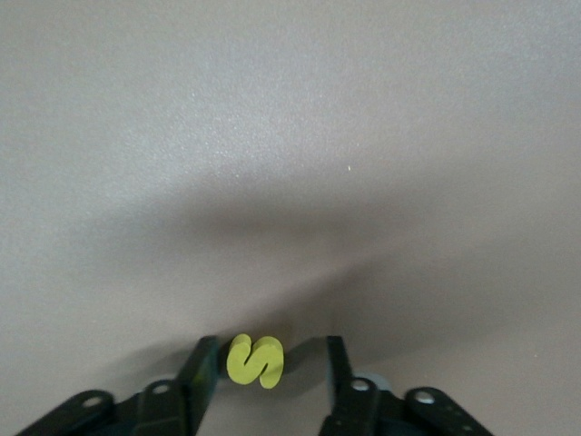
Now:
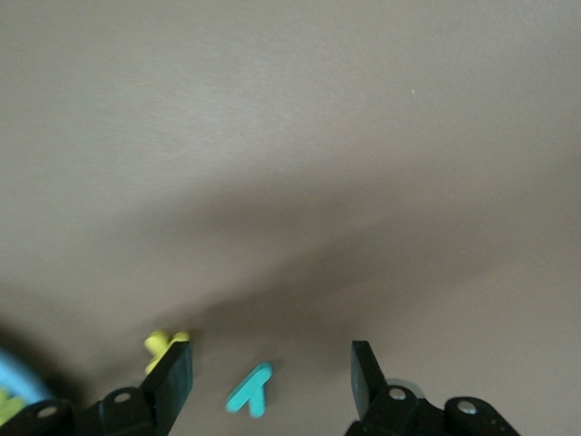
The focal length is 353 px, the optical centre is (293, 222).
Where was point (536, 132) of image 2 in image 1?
[522, 217]
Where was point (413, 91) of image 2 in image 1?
[350, 168]
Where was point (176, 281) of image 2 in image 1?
[29, 421]
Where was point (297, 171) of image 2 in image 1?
[192, 275]
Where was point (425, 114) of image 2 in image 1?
[368, 198]
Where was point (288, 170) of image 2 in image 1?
[179, 274]
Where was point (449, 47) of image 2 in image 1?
[399, 110]
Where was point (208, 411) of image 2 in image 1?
out of view
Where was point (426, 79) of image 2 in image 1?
[367, 152]
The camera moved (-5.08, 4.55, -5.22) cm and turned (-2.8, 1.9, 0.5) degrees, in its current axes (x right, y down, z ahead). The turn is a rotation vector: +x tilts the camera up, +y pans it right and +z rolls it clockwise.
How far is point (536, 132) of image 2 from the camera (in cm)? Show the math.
In image 1: (522, 217)
Lens distortion: small
Without the rotation = (522, 217) rotated by (2.8, -1.9, -0.5) degrees = (506, 198)
Parallax in y = 198 - 132 = 66 px
Pixels from centre = 198 - 222 = -24 px
Depth = (focal length × move down - pixels from centre × move ahead) / parallax = (353 × 4.55 - (-24) × (-5.22)) / 66 = (1606.15 - 125.28) / 66 = 1480.87 / 66 = 22.4 cm
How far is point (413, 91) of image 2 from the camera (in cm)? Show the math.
In image 1: (350, 168)
Lens distortion: small
Without the rotation = (350, 168) rotated by (2.8, -1.9, -0.5) degrees = (338, 150)
Parallax in x = 338 - 413 = -75 px
Pixels from centre = 338 - 293 = 45 px
Depth = (focal length × move right - pixels from centre × move ahead) / parallax = (353 × (-5.08) - 45 × (-5.22)) / (-75) = (-1793.24 - (-234.9)) / (-75) = -1558.34 / (-75) = 20.8 cm
